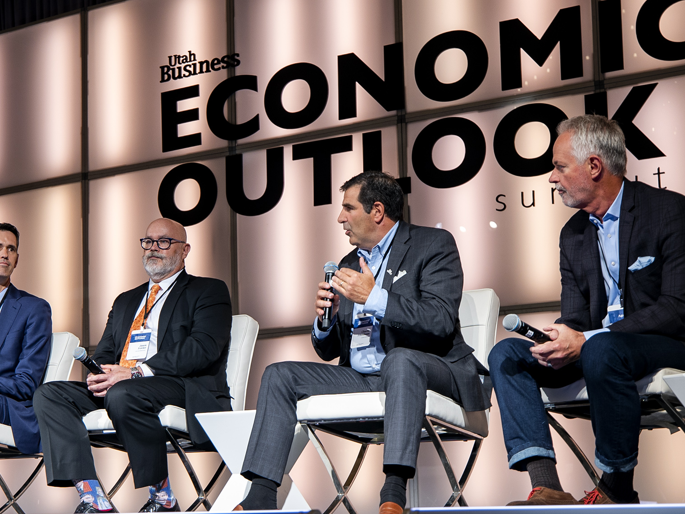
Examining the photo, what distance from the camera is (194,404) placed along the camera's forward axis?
4.02m

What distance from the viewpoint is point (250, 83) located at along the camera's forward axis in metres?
5.78

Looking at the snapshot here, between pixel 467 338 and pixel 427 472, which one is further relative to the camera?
pixel 427 472

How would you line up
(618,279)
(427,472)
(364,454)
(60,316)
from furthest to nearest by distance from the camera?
(60,316) > (427,472) > (364,454) > (618,279)

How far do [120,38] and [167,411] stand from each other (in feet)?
9.26

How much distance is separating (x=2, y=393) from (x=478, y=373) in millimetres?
1767

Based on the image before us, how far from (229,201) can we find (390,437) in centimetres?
275

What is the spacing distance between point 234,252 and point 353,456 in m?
1.16

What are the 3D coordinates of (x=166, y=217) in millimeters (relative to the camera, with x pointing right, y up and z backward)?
(-820, 182, -5394)

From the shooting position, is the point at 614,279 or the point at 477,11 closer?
the point at 614,279

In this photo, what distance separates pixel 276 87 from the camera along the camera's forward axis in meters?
5.70

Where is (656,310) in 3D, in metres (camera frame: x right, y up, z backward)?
(0.84, -0.14, -3.24)

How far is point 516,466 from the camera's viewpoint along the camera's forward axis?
3.19 meters

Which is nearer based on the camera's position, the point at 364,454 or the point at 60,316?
the point at 364,454

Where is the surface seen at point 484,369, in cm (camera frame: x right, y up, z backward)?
(45, -36, -378)

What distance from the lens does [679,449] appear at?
4.74 meters

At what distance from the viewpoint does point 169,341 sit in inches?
169

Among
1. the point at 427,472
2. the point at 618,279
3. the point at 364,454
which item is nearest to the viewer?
the point at 618,279

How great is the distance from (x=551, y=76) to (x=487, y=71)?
291mm

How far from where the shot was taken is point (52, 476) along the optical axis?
390 cm

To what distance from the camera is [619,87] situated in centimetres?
495

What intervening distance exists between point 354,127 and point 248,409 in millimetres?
1456

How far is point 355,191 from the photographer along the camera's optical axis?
3.85m
